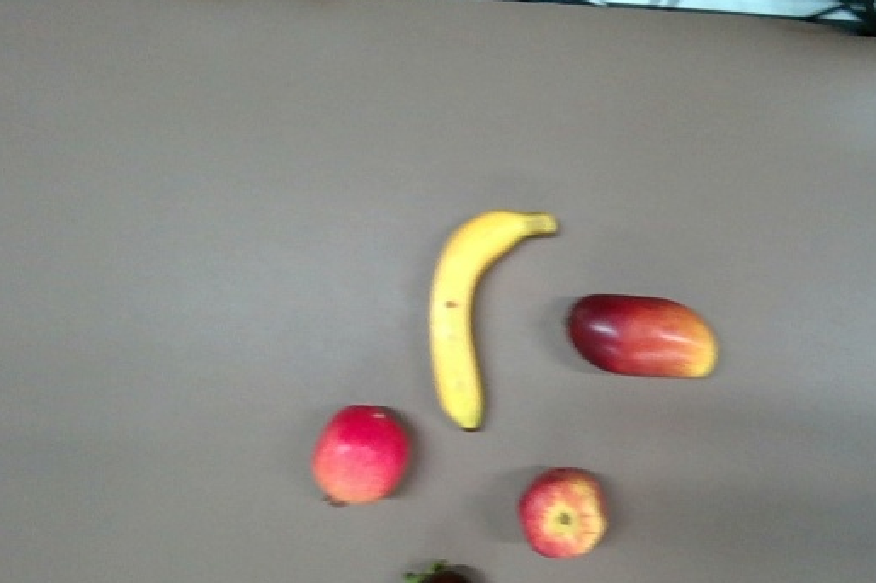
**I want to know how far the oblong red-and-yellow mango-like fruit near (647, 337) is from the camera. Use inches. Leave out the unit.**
20.3

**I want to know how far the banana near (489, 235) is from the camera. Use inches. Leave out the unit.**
21.4

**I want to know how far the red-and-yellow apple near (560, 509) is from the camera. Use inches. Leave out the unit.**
20.3

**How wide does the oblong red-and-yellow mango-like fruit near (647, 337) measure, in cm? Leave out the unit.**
6.1

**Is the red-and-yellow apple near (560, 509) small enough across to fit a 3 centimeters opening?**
no

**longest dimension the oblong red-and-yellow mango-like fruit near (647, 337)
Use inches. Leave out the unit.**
4.8

